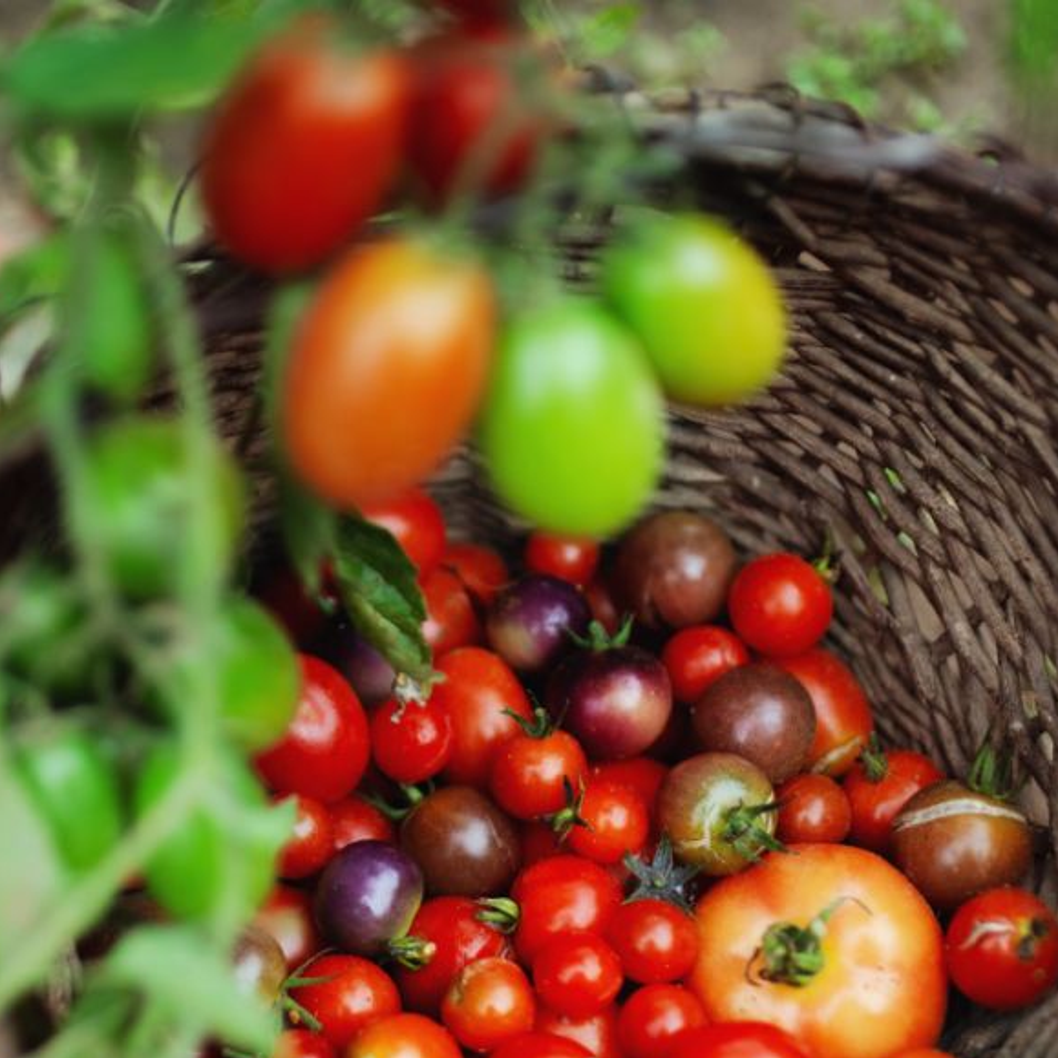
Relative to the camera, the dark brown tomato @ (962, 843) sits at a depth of 634 millimeters.
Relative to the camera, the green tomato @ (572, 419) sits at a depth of 457 millimeters.
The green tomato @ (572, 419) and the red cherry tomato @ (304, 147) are 80 millimeters apart.
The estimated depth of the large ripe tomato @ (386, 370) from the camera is 439 millimeters.
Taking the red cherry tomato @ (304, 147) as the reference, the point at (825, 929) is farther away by 186 millimeters.
